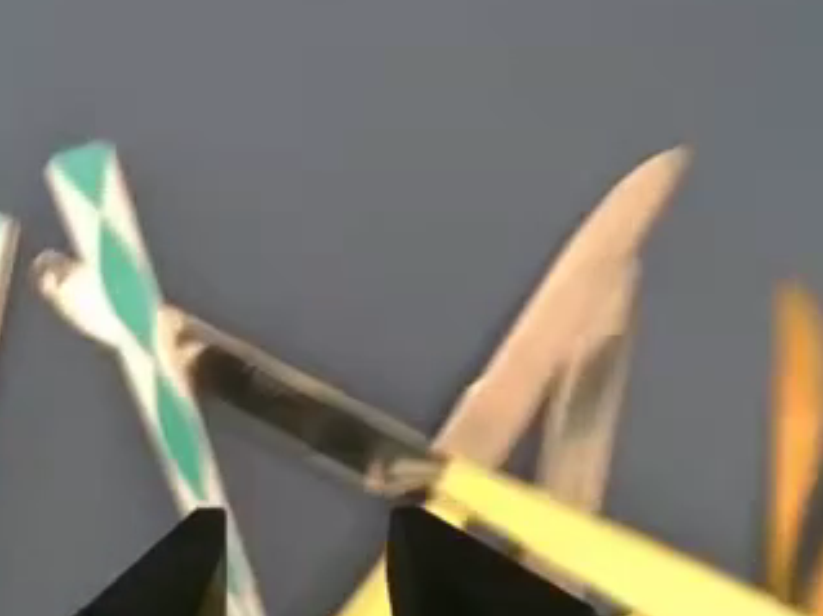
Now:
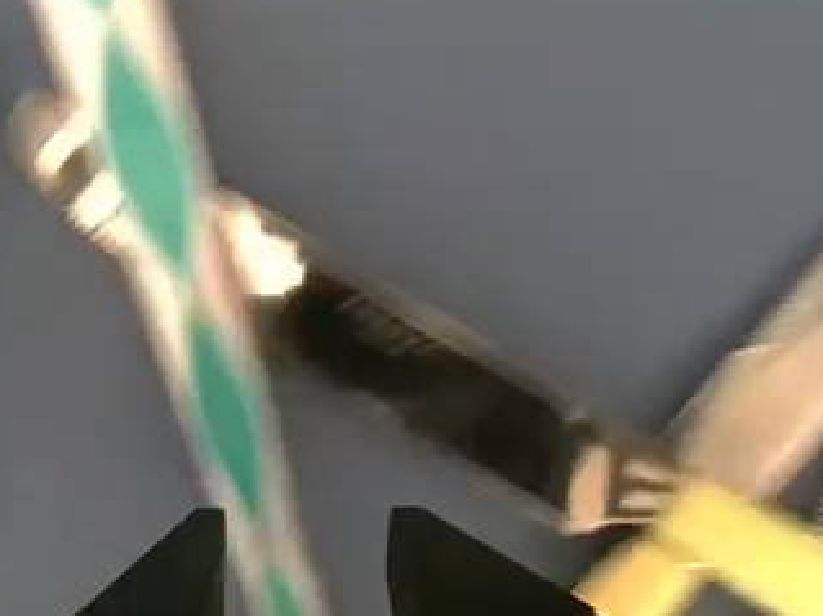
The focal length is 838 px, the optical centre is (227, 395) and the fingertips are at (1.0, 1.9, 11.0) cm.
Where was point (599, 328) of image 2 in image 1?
[389, 374]
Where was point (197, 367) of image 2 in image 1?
[158, 409]
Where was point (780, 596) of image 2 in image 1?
[520, 528]
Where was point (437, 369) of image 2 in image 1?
[298, 405]
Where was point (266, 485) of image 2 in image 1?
[207, 484]
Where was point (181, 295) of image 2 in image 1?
[147, 367]
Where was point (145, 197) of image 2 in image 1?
[124, 312]
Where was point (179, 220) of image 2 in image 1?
[145, 325]
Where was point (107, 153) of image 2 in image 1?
[99, 288]
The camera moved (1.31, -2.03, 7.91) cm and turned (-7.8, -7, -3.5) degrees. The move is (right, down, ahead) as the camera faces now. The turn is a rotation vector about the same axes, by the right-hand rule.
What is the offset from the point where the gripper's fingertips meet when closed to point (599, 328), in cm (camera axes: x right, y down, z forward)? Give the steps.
Match in image 1: (389, 374)
Lens distortion: small
With the camera's turn undone = (389, 374) rotated by (7.8, 7, 3.5) degrees = (506, 270)
Disparity in x = 506 − 599 = -93 px
Pixels from centre = 506 − 227 = 279 px
Depth = (focal length × move right − pixels from centre × move ahead) / disparity = (838 × 1.31 − 279 × 7.91) / (-93) = (1097.78 − 2206.89) / (-93) = -1109.11 / (-93) = 11.9 cm
Right of the camera = (x − centre x) × depth / focal length = (599 − 227) × 11.9 / 838 = 5.3 cm
Down from the camera = (y − centre y) × depth / focal length = (328 − 395) × 11.9 / 838 = -1.0 cm
Offset = (right, down, depth) − fingertips = (5.3, -1.0, 11.9) − (1.0, 1.9, 11.0) = (4.3, -2.9, 0.9) cm
Between the fingers? no
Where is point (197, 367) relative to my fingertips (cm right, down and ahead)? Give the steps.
Match in image 1: (158, 409)
Lens distortion: small
With the camera's turn undone = (158, 409) rotated by (7.8, 7, 3.5) degrees = (263, 293)
Disparity in y = 293 − 367 = -74 px
Pixels from centre = 293 − 395 = -102 px
Depth = (focal length × move down − pixels from centre × move ahead) / disparity = (838 × (-2.03) − (-102) × 7.91) / (-74) = (-1701.14 − (-806.82)) / (-74) = -894.32 / (-74) = 12.1 cm
Right of the camera = (x − centre x) × depth / focal length = (197 − 227) × 12.1 / 838 = -0.4 cm
Down from the camera = (y − centre y) × depth / focal length = (367 − 395) × 12.1 / 838 = -0.4 cm
Offset = (right, down, depth) − fingertips = (-0.4, -0.4, 12.1) − (1.0, 1.9, 11.0) = (-1.4, -2.3, 1.1) cm
Between the fingers? no
